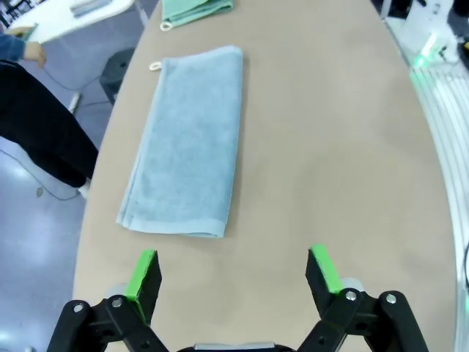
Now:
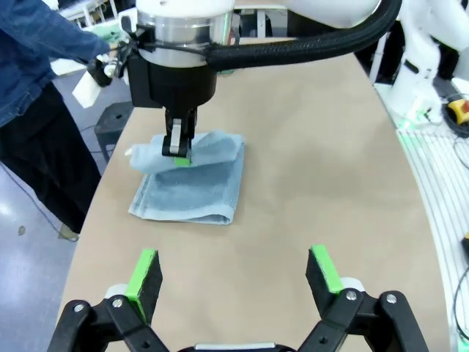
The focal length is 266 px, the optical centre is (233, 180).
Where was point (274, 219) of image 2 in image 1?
[278, 165]
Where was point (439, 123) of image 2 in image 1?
[455, 63]
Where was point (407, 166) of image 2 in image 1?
[419, 108]
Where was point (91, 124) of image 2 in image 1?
[96, 75]
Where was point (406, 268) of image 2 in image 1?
[415, 219]
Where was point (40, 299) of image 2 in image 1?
[64, 257]
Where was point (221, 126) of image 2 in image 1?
[221, 68]
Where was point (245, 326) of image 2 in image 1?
[249, 278]
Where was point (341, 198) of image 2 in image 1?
[348, 142]
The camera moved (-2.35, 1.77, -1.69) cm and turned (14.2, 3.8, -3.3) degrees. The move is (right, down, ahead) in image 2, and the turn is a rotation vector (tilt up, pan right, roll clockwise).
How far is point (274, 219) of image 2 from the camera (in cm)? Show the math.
Match in image 1: (278, 165)
Lens distortion: small
Corrected for the turn = (278, 165) rotated by (-14.2, -3.8, 3.3) degrees = (259, 234)
Shift in x = 259 - 274 = -15 px
Pixels from centre = 259 - 233 = 26 px
Depth = (focal length * move right - pixels from centre * move ahead) / shift = (266 * (-2.35) - 26 * (-1.69)) / (-15) = (-625.1 - (-43.94)) / (-15) = -581.16 / (-15) = 38.7 cm
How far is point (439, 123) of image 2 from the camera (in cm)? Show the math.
Match in image 1: (455, 63)
Lens distortion: too large to triangulate
Depth: about 66.4 cm
